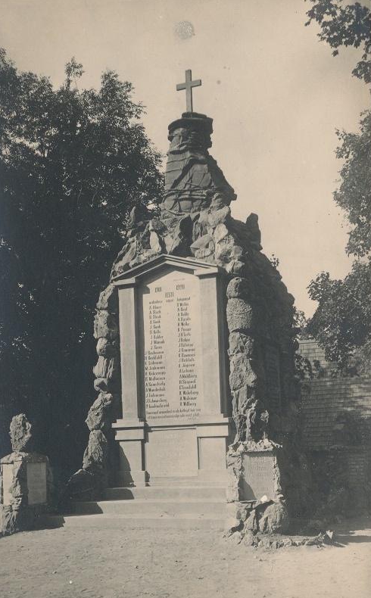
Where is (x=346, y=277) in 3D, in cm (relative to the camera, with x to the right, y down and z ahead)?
(344, -46, 1611)

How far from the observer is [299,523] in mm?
10622

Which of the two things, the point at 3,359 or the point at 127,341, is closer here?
the point at 127,341

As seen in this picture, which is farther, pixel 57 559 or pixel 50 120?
pixel 50 120

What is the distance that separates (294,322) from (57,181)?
7.77m

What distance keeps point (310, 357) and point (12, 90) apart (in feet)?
38.6

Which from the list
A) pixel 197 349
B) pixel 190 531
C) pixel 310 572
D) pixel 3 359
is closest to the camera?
pixel 310 572

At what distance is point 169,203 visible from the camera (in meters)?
14.1

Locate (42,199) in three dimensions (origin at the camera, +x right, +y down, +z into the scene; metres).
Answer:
(-3.62, -2.53, 19.11)

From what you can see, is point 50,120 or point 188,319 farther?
point 50,120

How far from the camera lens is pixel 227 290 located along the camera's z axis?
12.3 meters

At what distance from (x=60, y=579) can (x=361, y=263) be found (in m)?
9.38

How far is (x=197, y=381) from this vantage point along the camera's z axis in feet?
40.9

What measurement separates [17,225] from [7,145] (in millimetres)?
2110

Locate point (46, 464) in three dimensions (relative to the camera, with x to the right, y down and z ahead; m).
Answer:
(-2.23, 2.66, 12.11)

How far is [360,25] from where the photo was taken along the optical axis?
1106 cm

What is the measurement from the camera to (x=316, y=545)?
9.33m

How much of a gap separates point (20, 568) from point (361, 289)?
9.19 m

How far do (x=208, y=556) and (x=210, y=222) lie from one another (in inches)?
241

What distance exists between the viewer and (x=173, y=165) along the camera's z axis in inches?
565

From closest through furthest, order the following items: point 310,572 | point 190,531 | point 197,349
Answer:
point 310,572 → point 190,531 → point 197,349

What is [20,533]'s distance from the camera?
11.2 meters

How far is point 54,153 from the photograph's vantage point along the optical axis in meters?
19.4
